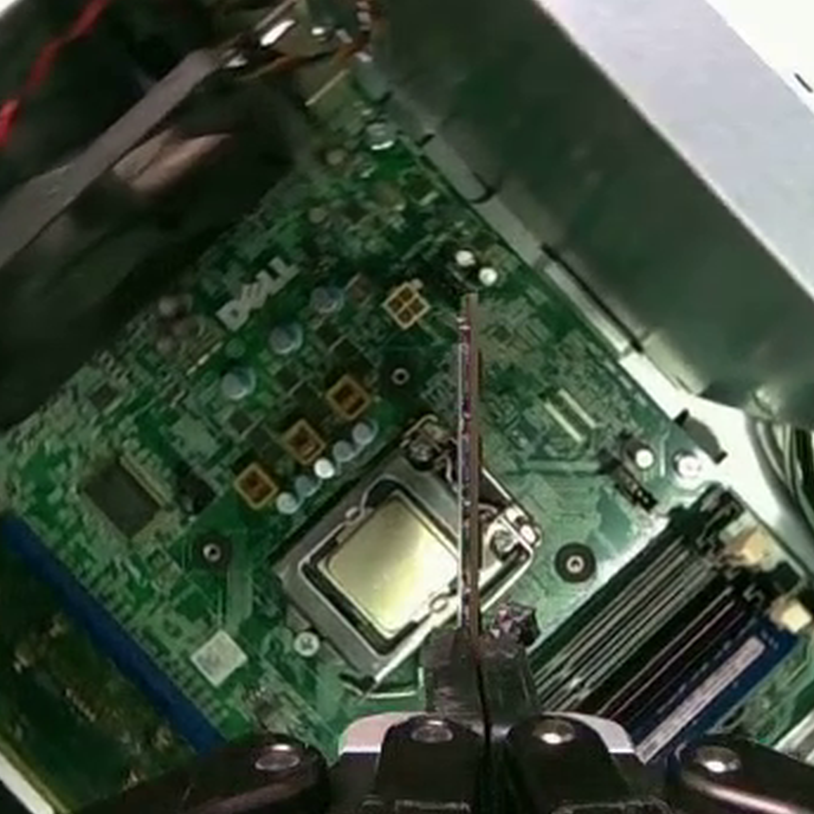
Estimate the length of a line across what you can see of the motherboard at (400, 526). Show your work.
Real size ≈ 18.2 cm
Edge pixels: (43, 795), (618, 363)
Size in the image = √((618 - 43)² + (795 - 363)²) = 719 px
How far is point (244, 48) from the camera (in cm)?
21.7
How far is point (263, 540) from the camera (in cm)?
27.4
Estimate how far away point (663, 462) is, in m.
0.276
